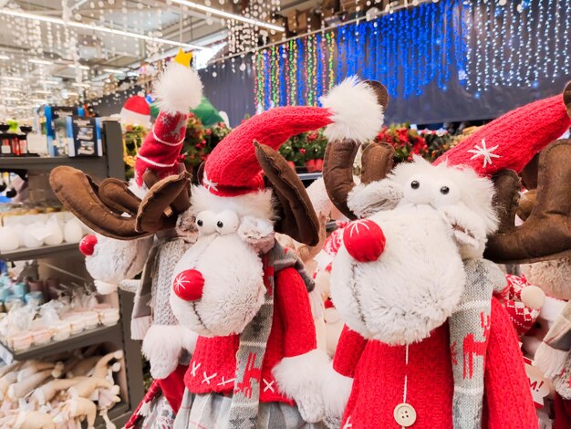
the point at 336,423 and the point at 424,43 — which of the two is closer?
the point at 336,423

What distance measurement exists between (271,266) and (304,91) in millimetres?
5676

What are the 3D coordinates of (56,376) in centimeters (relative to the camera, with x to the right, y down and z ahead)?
(-102, 72, 196)

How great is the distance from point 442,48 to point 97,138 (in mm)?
4213

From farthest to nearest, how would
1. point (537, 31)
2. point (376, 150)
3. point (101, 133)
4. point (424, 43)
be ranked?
point (424, 43) > point (537, 31) > point (101, 133) > point (376, 150)

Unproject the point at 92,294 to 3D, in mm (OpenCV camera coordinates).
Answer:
(-904, 374, 2070)

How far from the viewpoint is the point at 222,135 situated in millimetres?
2158

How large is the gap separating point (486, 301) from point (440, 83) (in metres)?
4.84

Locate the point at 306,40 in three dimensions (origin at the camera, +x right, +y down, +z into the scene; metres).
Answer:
(0.29, -2.44, 6.21)

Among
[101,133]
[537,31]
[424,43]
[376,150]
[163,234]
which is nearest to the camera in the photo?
[376,150]

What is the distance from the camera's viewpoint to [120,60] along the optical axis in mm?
10031

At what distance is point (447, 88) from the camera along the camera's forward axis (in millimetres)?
4930

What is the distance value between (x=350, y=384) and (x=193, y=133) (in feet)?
4.88

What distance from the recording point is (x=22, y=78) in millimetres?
10055

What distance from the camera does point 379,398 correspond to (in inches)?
27.9

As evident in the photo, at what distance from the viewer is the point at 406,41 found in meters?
5.16

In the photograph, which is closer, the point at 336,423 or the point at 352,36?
the point at 336,423

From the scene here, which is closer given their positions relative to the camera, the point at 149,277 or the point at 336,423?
the point at 336,423

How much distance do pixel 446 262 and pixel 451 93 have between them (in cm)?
481

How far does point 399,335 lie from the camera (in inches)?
23.2

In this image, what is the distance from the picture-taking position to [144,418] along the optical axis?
1196 millimetres

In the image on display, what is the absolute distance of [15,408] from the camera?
6.25 ft

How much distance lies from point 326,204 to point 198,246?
2.41ft
